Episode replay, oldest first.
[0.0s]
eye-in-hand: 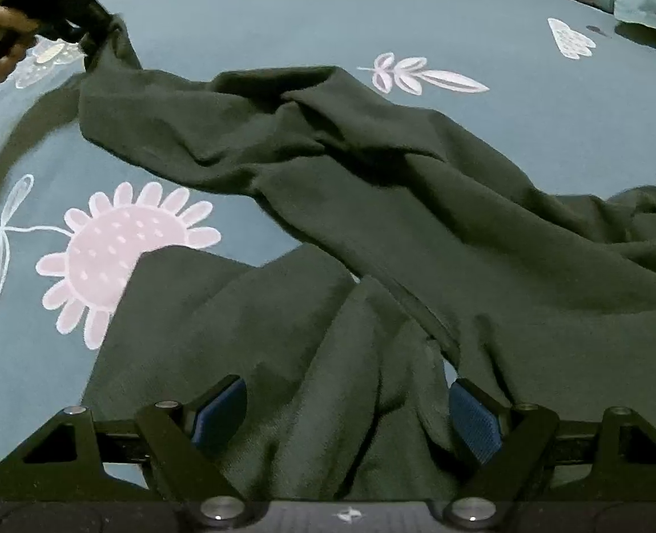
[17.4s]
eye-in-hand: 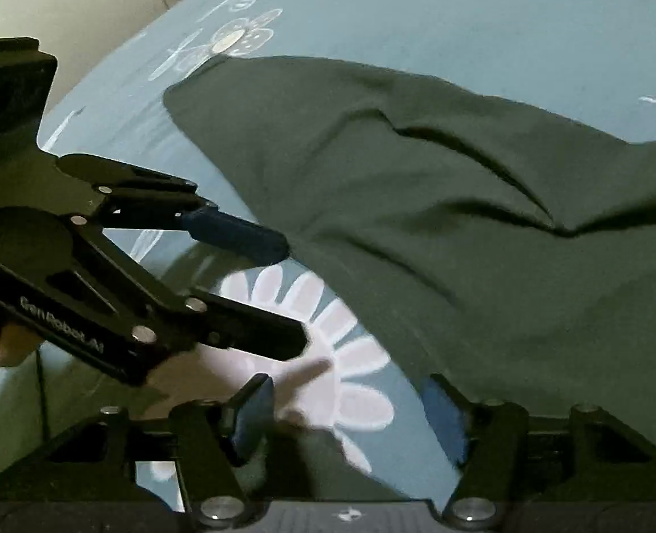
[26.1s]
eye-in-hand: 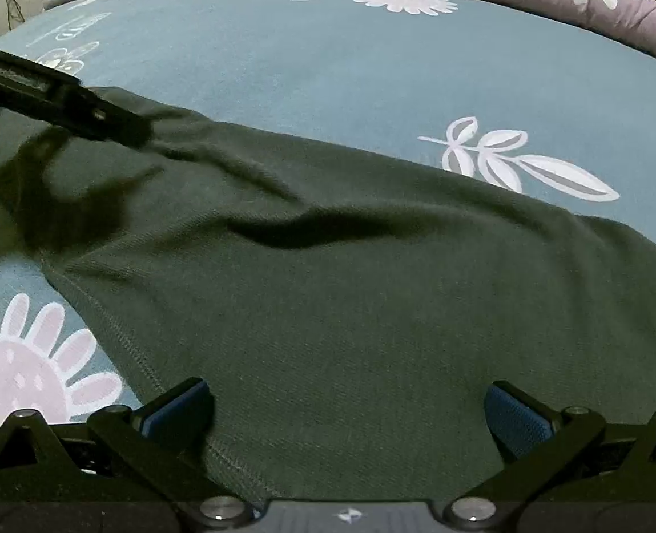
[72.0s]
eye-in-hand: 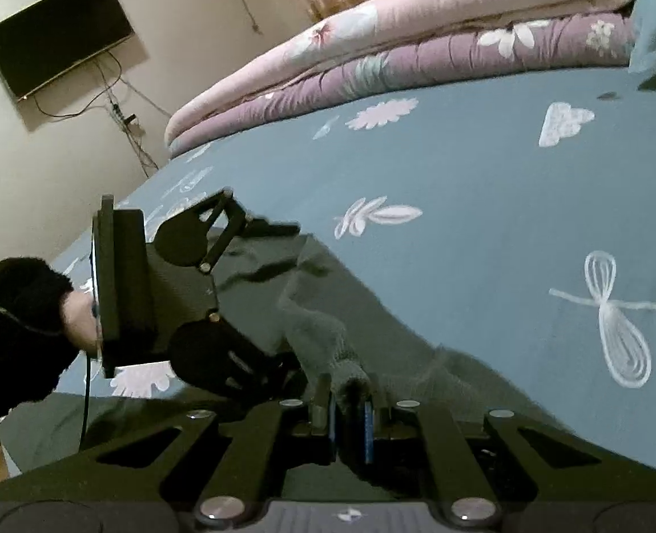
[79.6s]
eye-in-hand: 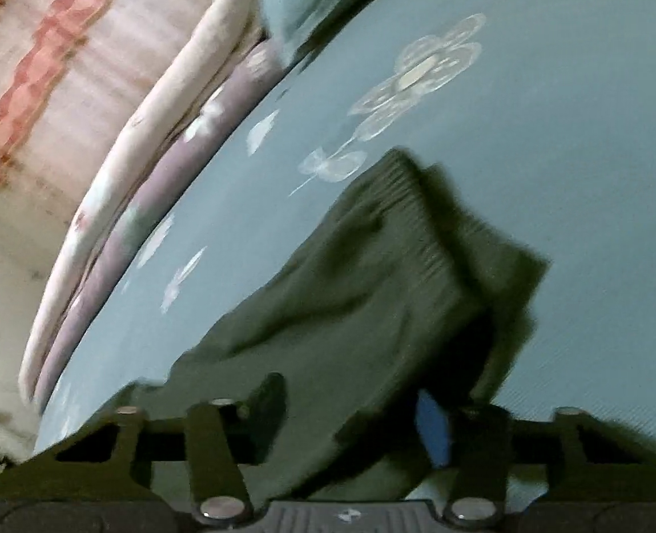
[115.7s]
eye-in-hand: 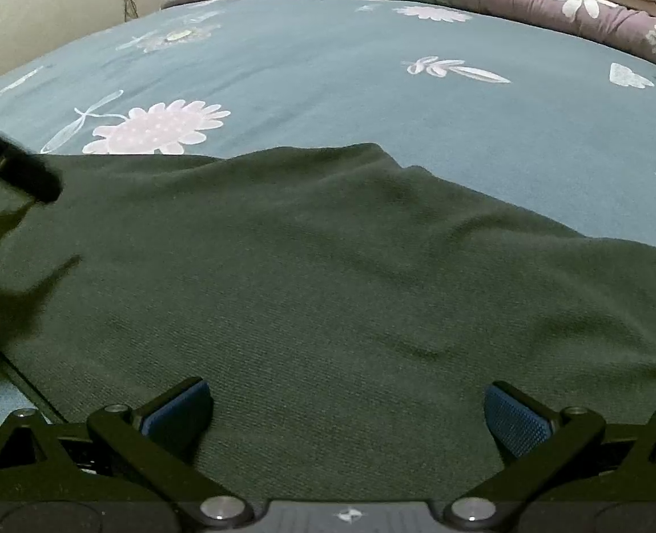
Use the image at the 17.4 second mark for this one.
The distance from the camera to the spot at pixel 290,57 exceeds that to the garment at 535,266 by 19.6 centimetres.
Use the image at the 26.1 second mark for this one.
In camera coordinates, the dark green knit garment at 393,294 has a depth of 16.3 centimetres.
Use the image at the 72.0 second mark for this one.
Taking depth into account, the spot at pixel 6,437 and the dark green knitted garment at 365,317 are 59.7 centimetres apart.
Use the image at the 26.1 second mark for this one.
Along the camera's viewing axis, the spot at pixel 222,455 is 12.3 centimetres out.
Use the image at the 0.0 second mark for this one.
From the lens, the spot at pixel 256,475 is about 17.5 centimetres away.
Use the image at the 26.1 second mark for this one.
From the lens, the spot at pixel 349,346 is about 15.0 centimetres away.
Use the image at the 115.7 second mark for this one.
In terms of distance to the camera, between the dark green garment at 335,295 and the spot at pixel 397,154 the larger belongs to the spot at pixel 397,154.
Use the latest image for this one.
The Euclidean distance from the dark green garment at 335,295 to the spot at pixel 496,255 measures 7.0 centimetres.
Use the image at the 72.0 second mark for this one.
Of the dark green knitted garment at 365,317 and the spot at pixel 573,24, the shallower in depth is the dark green knitted garment at 365,317.
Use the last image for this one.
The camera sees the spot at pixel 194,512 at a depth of 5.5 centimetres.
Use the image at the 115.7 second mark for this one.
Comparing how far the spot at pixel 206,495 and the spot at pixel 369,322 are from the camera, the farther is the spot at pixel 369,322.
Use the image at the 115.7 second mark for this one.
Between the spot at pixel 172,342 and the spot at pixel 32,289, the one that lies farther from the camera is the spot at pixel 32,289.
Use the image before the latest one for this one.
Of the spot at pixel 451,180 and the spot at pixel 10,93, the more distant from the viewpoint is the spot at pixel 10,93.
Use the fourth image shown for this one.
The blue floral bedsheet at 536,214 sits 35.1 centimetres from the camera.
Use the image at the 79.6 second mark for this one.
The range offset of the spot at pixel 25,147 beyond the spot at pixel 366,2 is 146.5 centimetres.
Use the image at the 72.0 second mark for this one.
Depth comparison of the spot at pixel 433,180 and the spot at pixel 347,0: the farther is the spot at pixel 347,0.
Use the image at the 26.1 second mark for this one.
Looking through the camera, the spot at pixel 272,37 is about 37.4 centimetres away.
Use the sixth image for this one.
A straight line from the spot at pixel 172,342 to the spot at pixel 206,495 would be 11.0 centimetres long.
